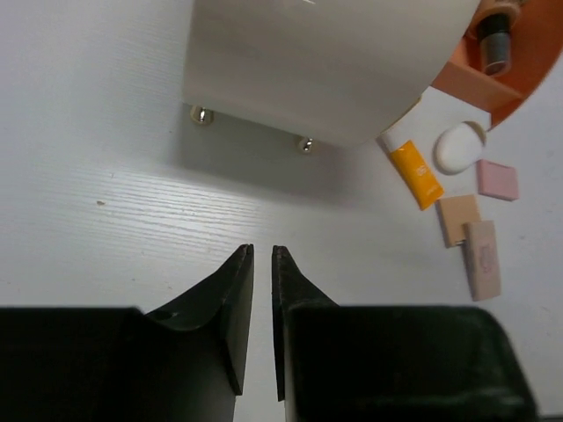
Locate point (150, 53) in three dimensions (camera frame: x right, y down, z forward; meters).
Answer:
(-0.136, -0.176, 0.375)

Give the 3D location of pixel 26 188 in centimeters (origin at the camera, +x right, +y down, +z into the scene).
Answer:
(-22.4, -2.3, 30.8)

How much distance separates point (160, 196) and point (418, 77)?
0.830 ft

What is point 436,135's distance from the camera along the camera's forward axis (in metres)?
0.50

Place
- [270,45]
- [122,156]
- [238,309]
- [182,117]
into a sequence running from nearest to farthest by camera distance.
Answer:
[238,309] < [270,45] < [122,156] < [182,117]

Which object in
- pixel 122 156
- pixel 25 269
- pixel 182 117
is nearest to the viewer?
pixel 25 269

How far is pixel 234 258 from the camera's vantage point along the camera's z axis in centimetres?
12.8

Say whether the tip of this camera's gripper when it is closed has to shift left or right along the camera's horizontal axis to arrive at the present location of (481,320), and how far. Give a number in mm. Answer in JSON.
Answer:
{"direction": "right", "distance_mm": 26}

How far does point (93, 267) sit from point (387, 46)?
300 millimetres

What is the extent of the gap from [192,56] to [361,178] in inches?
10.64

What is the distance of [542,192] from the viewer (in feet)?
1.84

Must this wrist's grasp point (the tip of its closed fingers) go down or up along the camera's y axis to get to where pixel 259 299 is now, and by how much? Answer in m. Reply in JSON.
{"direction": "down", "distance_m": 0.072}

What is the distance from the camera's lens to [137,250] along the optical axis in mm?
330

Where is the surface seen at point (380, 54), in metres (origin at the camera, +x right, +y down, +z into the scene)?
(0.069, -0.104, 0.223)

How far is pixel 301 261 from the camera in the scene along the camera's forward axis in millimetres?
387

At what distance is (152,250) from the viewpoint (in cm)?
33.5

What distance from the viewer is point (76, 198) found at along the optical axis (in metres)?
0.32

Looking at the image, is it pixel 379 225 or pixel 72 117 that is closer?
pixel 72 117

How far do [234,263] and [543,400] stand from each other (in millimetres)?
572

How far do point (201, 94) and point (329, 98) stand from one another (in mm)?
103

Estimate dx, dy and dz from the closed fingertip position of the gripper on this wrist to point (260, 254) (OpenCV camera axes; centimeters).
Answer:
(-1.0, 2.6, 22.3)

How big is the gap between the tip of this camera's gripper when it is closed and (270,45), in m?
0.14

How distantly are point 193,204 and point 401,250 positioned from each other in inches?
10.42

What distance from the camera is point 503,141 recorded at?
0.55m

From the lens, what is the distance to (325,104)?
265 mm

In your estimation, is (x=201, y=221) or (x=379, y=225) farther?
(x=379, y=225)

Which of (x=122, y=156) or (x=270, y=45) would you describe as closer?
(x=270, y=45)
